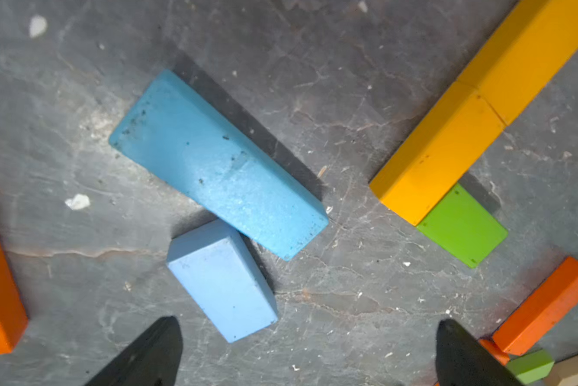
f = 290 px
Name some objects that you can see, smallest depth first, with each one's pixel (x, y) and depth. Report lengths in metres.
1. blue wooden block: [171, 131]; 0.098 m
2. blue wooden block: [212, 261]; 0.125 m
3. yellow wooden block: [456, 131]; 0.127 m
4. green wooden block: [458, 223]; 0.153 m
5. green wooden block: [529, 368]; 0.276 m

